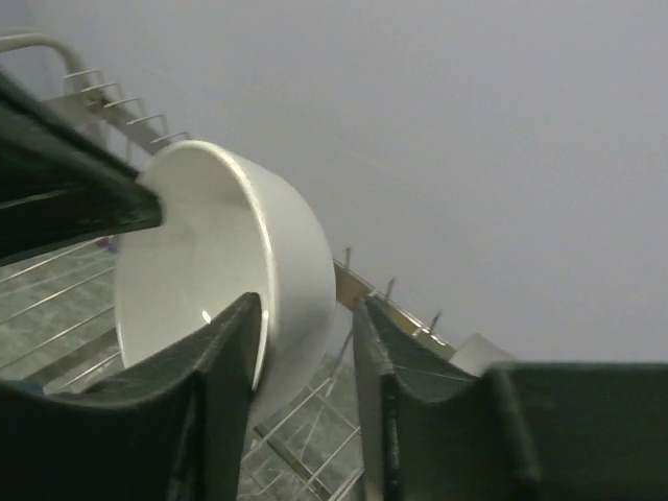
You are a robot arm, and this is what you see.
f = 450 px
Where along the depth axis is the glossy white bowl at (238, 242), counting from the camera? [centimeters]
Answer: 19.2cm
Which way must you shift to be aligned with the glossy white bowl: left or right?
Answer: left
